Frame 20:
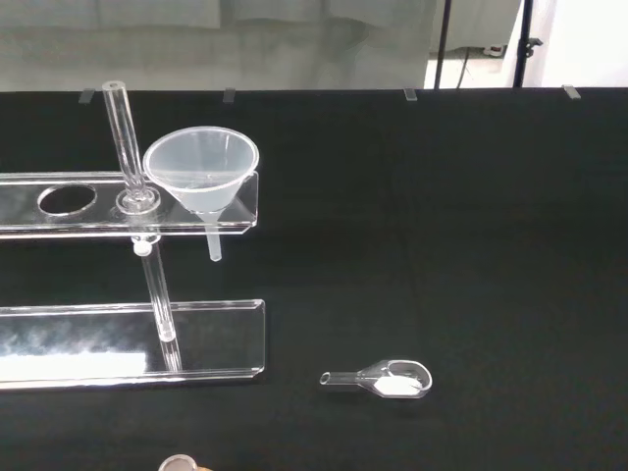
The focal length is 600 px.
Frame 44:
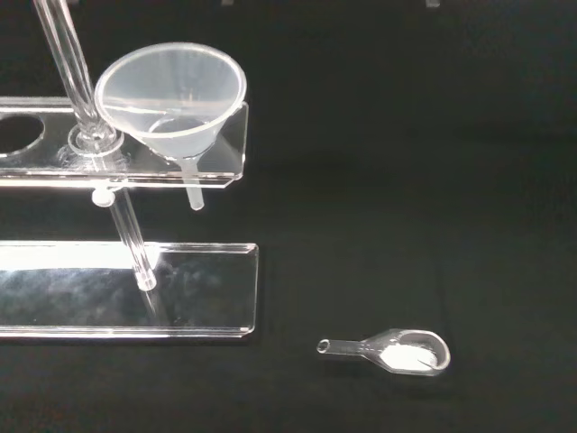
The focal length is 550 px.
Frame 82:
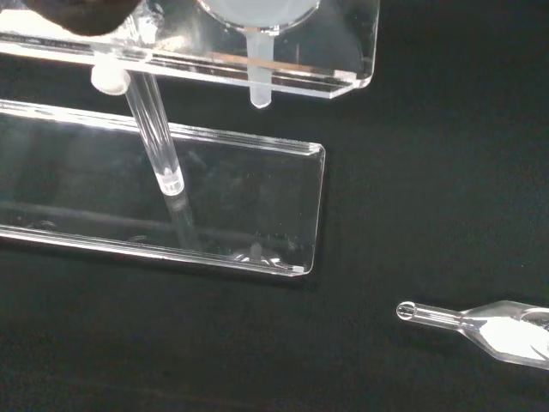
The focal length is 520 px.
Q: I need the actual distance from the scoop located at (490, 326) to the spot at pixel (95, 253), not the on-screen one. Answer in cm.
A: 24.7 centimetres
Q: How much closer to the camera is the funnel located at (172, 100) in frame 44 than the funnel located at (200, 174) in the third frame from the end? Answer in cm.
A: 14.2 centimetres
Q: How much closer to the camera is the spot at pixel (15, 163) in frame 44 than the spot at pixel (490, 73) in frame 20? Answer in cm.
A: 176.7 centimetres
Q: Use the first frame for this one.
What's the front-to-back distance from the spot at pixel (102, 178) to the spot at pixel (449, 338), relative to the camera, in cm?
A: 11.1 centimetres
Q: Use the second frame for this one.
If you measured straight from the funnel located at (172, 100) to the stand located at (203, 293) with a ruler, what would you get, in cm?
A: 19.5 centimetres
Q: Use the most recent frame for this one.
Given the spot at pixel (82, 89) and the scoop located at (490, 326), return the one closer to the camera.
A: the scoop located at (490, 326)
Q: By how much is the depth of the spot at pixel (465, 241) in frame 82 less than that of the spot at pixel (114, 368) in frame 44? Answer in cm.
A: 10.6 centimetres
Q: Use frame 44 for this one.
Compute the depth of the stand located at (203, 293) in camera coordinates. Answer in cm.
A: 50.0 centimetres
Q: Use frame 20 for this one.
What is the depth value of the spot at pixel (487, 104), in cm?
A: 101.7 centimetres
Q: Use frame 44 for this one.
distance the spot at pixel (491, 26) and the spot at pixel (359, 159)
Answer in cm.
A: 34.9 centimetres
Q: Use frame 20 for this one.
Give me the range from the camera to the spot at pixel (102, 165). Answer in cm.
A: 85.0 centimetres
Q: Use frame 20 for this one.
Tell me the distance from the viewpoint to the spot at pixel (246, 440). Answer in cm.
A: 53.8 centimetres
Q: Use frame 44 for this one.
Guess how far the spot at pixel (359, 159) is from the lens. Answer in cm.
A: 61.8 centimetres
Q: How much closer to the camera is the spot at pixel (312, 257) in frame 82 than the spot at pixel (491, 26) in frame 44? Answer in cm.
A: 46.3 centimetres
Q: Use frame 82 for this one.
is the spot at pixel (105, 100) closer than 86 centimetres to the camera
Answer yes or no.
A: yes
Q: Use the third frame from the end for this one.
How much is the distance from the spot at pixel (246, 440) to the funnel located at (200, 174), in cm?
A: 24.0 centimetres
